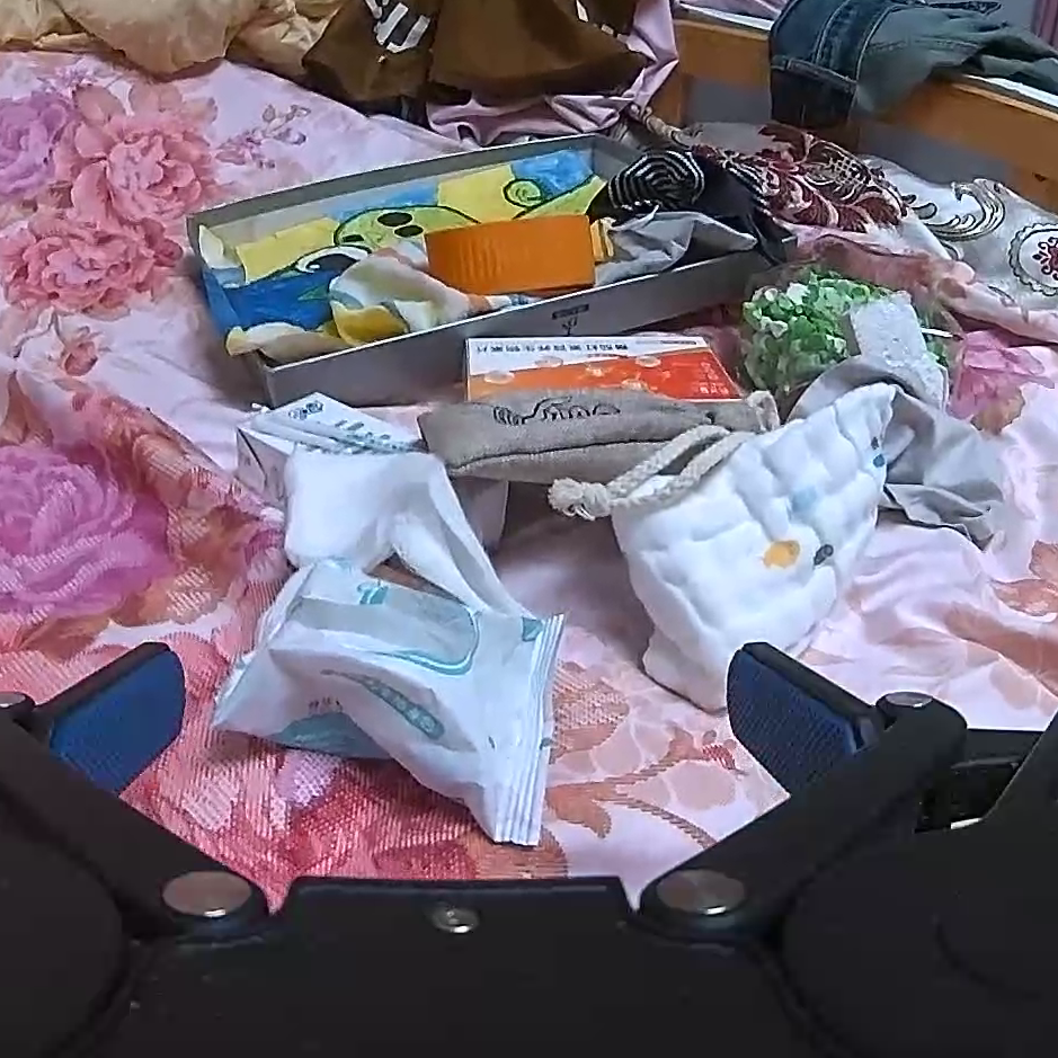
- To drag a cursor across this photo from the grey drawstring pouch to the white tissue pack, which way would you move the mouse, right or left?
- left
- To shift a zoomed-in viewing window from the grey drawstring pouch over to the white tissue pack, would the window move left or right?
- left
